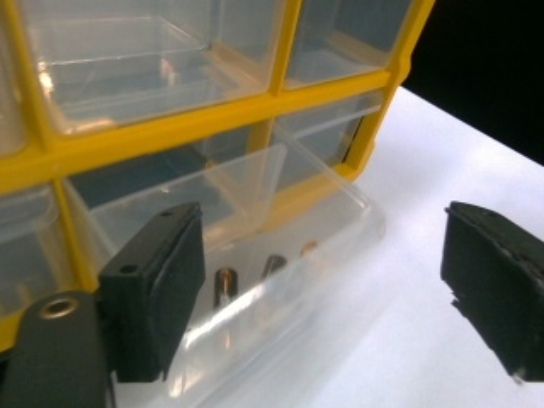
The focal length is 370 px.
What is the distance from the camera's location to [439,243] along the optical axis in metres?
0.336

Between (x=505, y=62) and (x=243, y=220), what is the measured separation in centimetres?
76.3

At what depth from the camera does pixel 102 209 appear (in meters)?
0.162

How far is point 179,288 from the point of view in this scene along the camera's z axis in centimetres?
8.5

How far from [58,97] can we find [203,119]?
0.066 meters

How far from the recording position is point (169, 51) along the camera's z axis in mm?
165

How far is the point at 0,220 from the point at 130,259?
0.104 m

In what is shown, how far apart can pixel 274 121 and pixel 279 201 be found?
0.181 feet

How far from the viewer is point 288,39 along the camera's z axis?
0.641 feet

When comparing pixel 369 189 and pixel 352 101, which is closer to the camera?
pixel 352 101

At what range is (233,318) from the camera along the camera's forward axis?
127mm

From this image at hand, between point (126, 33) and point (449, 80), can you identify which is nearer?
point (126, 33)

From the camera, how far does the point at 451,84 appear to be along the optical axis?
84.3cm

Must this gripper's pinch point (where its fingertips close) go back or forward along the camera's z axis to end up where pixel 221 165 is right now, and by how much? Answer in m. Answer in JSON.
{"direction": "forward", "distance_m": 0.084}

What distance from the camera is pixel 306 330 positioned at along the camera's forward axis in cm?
24.7

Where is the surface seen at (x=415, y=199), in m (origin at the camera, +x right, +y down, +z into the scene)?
(0.149, -0.004, 0.377)

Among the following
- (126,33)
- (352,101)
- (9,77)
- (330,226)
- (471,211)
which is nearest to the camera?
(471,211)

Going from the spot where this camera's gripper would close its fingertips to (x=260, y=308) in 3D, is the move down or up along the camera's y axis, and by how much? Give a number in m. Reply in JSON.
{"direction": "down", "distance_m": 0.033}

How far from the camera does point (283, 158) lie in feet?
0.747

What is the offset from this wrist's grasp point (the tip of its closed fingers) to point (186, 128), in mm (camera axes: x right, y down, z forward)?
(-57, -45, 73)

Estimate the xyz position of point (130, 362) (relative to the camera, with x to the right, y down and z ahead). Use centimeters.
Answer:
(-2.7, 3.1, 7.2)

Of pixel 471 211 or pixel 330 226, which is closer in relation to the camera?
pixel 471 211

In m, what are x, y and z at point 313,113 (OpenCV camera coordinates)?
(0.028, -0.061, 0.249)

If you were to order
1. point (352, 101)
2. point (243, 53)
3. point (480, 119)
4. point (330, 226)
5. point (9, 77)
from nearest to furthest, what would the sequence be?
point (9, 77), point (243, 53), point (330, 226), point (352, 101), point (480, 119)

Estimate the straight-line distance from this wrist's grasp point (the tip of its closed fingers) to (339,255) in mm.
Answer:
64

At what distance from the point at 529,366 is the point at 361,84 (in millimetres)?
232

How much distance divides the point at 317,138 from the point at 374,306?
13.5cm
